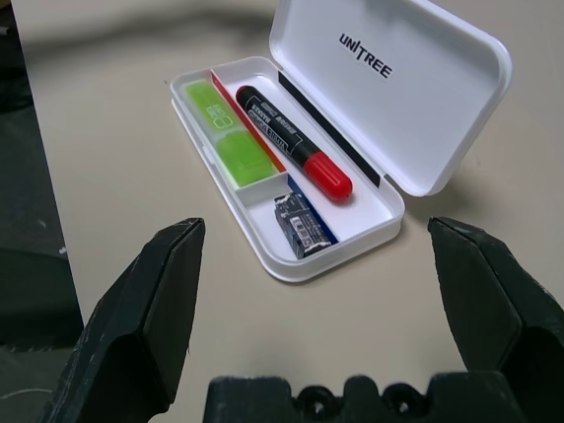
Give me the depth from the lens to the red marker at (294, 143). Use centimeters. 25 centimetres
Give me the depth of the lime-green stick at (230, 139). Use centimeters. 25 centimetres
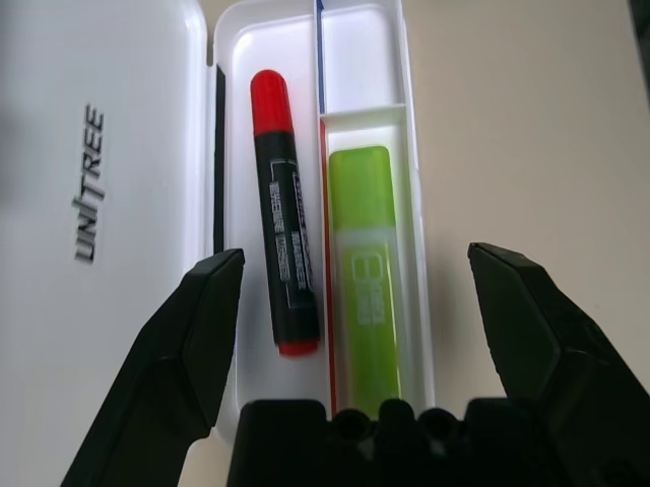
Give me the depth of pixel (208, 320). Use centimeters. 9 centimetres
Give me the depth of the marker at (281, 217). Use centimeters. 16 centimetres
